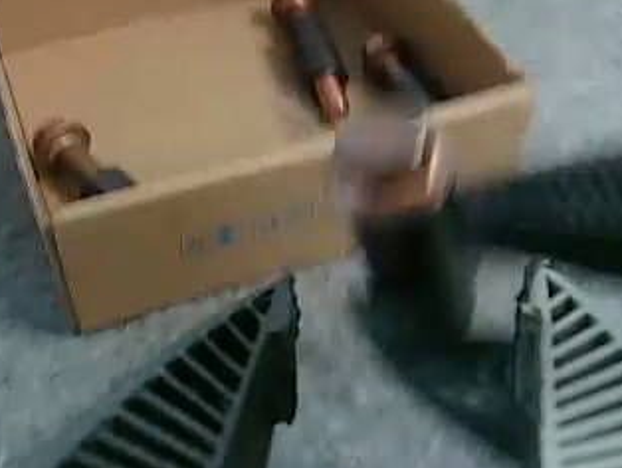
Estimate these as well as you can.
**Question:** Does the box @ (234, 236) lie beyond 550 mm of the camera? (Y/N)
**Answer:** N.

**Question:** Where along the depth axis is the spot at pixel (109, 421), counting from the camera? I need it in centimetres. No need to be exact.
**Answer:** In this image, the depth of the spot at pixel (109, 421) is roughly 10 cm.

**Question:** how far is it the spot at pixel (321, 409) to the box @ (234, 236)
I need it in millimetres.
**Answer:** A string stretched from the spot at pixel (321, 409) to the box @ (234, 236) would measure 56 mm.

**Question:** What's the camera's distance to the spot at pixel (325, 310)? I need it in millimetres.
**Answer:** In camera coordinates, the spot at pixel (325, 310) has a depth of 284 mm.

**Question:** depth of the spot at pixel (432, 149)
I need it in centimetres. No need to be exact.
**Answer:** Relative to the camera, the spot at pixel (432, 149) sits at a depth of 13 cm.

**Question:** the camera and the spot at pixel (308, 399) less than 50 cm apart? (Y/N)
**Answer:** Y.

